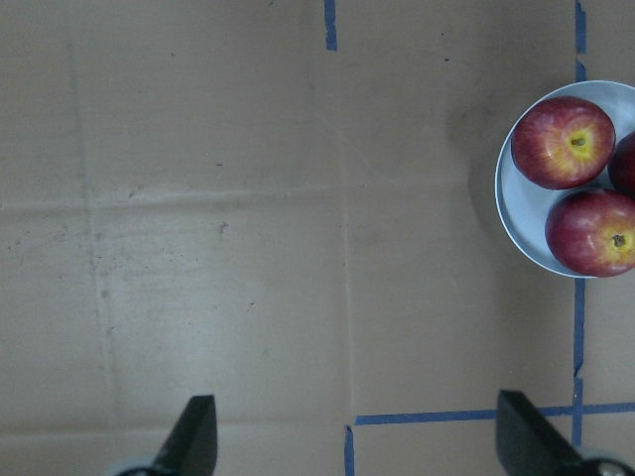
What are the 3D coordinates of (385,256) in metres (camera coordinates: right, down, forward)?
(0.066, 0.017, 0.456)

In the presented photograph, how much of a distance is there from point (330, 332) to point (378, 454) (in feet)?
0.465

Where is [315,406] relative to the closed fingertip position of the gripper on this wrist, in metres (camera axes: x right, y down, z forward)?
(-0.016, 0.115, 0.316)

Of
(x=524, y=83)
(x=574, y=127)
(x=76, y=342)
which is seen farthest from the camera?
(x=76, y=342)

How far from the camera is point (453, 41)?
0.430 m

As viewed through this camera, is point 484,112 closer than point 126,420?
Yes

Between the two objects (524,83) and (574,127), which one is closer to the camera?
(574,127)

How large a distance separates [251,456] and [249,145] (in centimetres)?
32.2

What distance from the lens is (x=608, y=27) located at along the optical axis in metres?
0.428

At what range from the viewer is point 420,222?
0.452m

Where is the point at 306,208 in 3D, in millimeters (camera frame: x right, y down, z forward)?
(-12, -30, 451)

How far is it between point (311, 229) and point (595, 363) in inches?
12.64

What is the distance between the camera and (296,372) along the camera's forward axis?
1.547 ft

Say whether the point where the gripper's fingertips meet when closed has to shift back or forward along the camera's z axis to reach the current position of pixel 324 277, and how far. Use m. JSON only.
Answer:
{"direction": "forward", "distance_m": 0.299}

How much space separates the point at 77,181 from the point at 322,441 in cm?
36.1

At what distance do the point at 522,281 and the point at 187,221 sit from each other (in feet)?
1.107

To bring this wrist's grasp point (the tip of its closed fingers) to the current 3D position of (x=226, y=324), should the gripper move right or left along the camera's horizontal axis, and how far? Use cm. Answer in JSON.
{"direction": "left", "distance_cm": 10.5}

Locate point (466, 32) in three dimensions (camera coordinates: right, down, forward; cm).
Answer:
(13.8, -19.4, 42.9)

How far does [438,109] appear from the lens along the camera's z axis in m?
0.438

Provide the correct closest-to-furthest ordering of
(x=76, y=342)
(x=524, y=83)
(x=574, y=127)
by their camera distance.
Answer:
(x=574, y=127)
(x=524, y=83)
(x=76, y=342)

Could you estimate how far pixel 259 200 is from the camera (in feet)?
1.477

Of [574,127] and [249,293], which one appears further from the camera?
[249,293]

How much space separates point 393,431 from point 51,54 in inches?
19.81

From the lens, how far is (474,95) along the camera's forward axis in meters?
0.436

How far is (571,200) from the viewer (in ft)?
1.338

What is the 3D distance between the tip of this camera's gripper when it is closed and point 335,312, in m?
0.304

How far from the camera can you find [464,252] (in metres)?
0.455
